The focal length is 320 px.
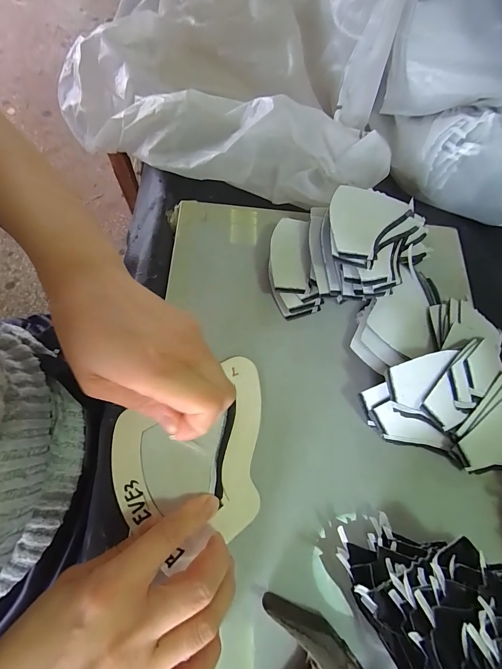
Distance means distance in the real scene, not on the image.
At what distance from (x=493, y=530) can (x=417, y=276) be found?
0.682ft

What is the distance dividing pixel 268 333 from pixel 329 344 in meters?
0.054

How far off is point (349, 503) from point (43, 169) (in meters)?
0.326

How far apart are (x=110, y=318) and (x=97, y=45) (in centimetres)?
38.1

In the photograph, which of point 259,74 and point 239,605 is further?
point 259,74

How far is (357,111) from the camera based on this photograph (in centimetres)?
33.7

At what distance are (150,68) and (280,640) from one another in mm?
548

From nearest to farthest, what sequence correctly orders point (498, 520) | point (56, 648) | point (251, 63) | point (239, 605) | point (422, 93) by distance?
1. point (56, 648)
2. point (239, 605)
3. point (498, 520)
4. point (422, 93)
5. point (251, 63)

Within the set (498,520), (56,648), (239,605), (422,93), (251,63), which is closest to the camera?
(56,648)

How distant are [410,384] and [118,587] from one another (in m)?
0.216

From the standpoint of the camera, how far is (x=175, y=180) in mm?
333

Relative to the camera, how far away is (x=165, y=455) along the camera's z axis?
0.233 metres

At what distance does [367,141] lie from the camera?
306mm

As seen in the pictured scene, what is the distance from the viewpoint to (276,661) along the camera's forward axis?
7.90 inches

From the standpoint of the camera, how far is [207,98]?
335mm

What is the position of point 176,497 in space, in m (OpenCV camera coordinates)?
(-0.052, 0.115, 0.223)

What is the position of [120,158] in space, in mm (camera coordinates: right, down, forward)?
(-310, -419, 753)

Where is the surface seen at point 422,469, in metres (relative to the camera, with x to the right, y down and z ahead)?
(0.135, 0.106, 0.249)

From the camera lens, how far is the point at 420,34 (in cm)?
28.0

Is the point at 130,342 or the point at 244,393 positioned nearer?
the point at 130,342

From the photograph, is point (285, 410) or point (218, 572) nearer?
point (218, 572)

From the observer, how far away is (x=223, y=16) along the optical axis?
1.210 ft

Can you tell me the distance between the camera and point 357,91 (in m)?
0.321
